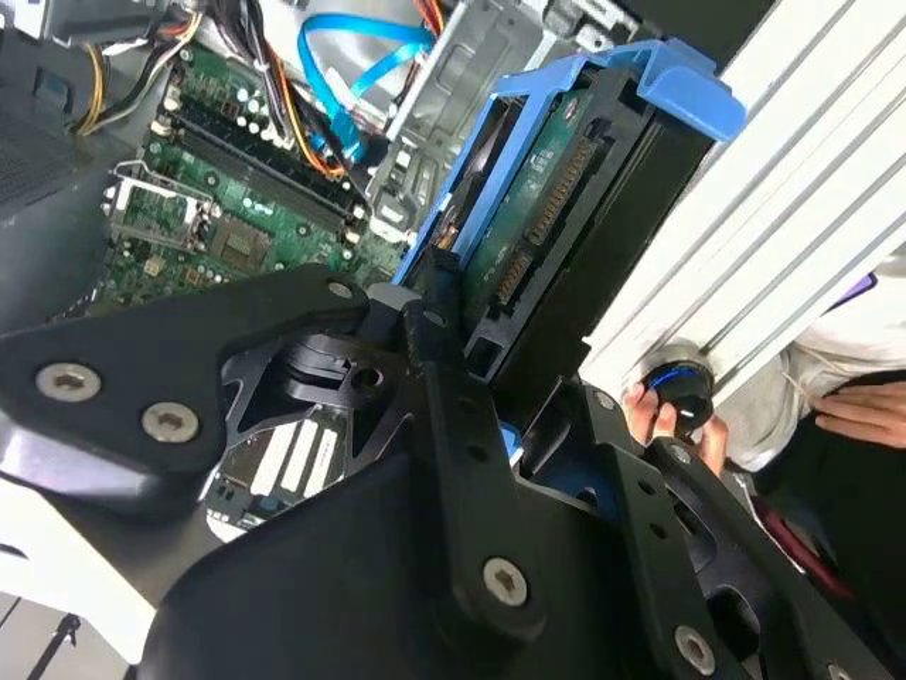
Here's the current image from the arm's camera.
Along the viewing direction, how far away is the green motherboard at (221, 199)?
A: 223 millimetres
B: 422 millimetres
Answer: B
